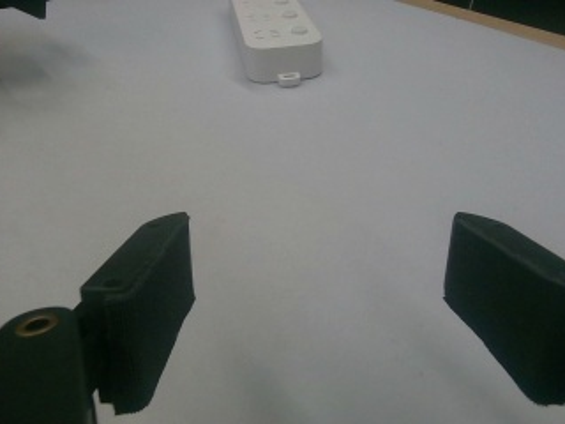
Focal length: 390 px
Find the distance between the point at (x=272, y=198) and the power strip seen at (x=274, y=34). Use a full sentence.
The 3D distance between the point at (x=272, y=198) and the power strip seen at (x=274, y=34) comes to 7.0 in.
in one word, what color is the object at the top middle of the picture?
white
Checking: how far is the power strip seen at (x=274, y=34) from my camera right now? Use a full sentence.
The distance from the camera to the power strip seen at (x=274, y=34) is 13.1 in.
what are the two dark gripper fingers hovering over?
a pale tabletop
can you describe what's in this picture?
a white device that looks like a power strip lies on a pale, plain surface, with two dark gripper fingers in the foreground.
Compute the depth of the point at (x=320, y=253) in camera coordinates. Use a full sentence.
The point at (x=320, y=253) lies at roughly 7.9 in from the camera.
